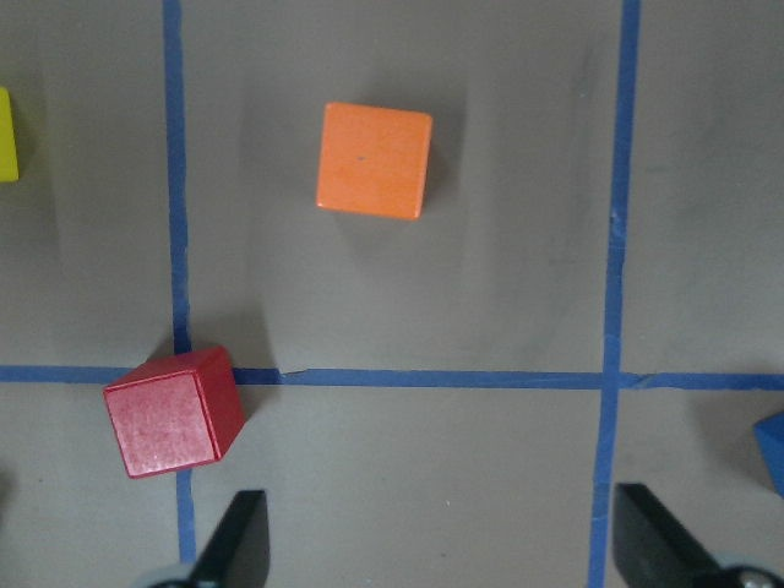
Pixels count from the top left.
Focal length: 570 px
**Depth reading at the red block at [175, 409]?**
27.9 centimeters

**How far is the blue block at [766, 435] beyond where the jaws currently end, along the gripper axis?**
15.9 centimeters

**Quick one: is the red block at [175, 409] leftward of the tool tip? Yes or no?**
yes

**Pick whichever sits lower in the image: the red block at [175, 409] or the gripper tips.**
the gripper tips

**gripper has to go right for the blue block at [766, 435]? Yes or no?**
yes

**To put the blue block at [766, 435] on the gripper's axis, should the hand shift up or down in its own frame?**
down

